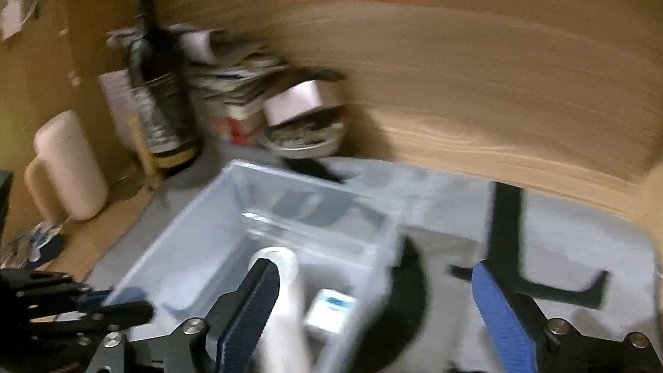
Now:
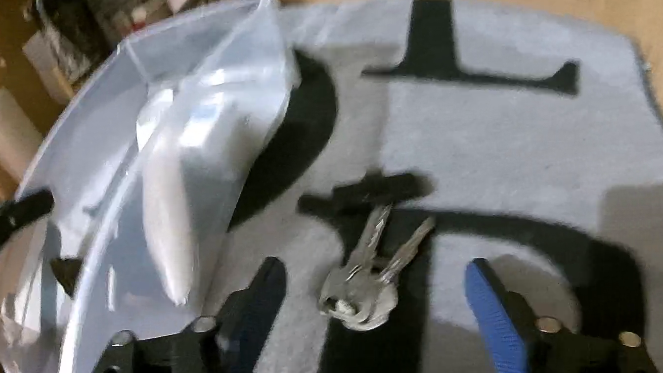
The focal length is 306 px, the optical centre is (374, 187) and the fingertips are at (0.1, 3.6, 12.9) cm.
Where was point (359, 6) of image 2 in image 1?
[447, 183]
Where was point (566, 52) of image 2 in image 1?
[604, 262]
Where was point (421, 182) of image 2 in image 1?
out of view
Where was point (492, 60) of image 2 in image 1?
[547, 270]
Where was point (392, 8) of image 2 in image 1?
[475, 193]
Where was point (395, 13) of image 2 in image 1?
[477, 201]
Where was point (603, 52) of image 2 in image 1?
[631, 260]
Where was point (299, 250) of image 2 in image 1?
out of view
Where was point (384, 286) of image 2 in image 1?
out of view
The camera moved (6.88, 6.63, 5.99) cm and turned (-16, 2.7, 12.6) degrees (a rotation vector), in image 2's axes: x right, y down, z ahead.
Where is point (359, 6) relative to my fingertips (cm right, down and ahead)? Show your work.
Match in image 1: (447, 183)
Lens distortion: too large to triangulate
Depth by eye ≈ 27.1 cm
Right of the camera ≈ -1.5 cm
Down from the camera ≈ -18.3 cm
Offset = (right, down, depth) - fingertips = (-1.5, -18.3, 27.1) - (0.1, 3.6, 12.9) = (-1.6, -21.9, 14.2) cm
Between the fingers? no
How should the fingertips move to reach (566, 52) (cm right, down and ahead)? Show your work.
Match in image 1: (604, 262)
Lens distortion: too large to triangulate
Depth by eye ≈ 20.1 cm
Right of the camera ≈ 16.2 cm
Down from the camera ≈ -11.3 cm
Offset = (right, down, depth) - fingertips = (16.2, -11.3, 20.1) - (0.1, 3.6, 12.9) = (16.1, -14.9, 7.2) cm
Between the fingers? no
